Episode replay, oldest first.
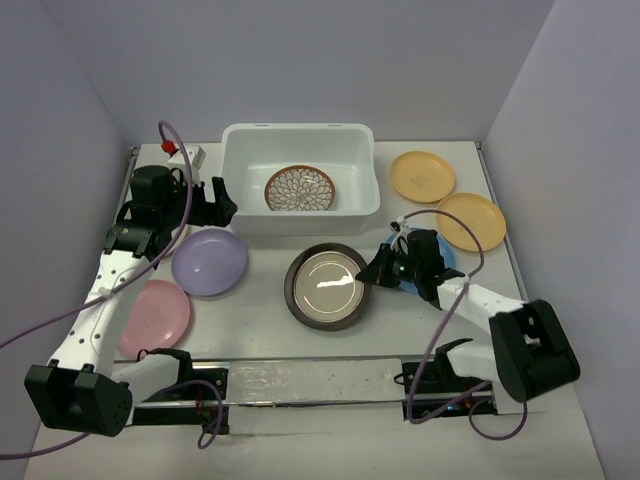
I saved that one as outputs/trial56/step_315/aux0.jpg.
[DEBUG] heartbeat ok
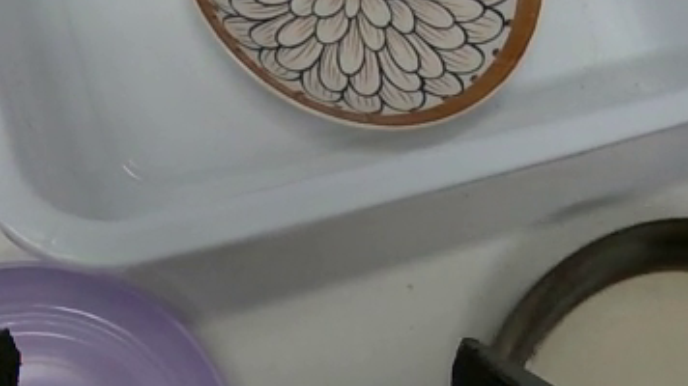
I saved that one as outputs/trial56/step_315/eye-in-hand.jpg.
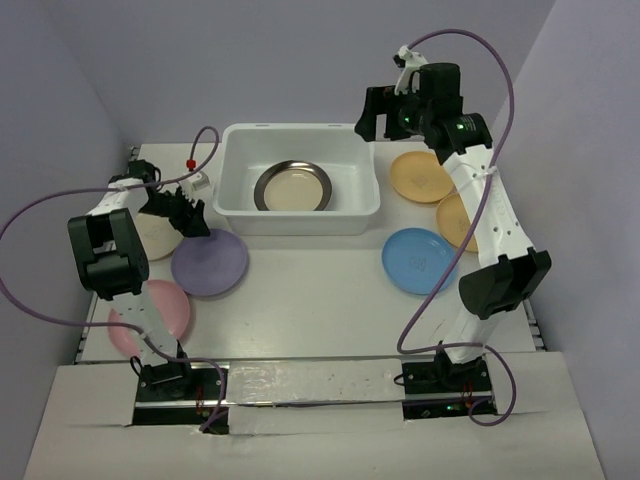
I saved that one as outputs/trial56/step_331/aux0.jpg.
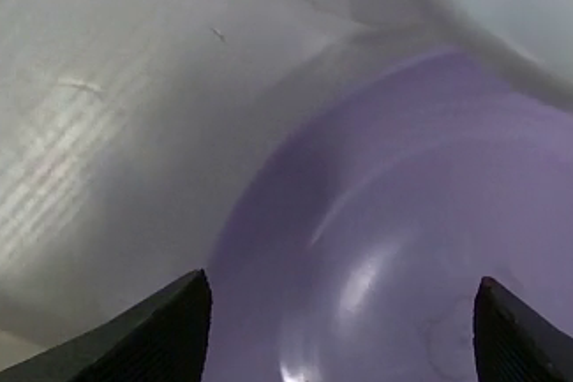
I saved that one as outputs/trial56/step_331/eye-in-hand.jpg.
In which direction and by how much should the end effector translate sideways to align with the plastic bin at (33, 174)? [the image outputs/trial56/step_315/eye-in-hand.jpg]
left: 7.0 cm

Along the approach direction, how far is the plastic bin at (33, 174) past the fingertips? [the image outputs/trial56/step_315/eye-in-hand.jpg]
about 9.8 cm

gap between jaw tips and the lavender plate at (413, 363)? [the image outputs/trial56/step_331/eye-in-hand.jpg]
about 8.9 cm

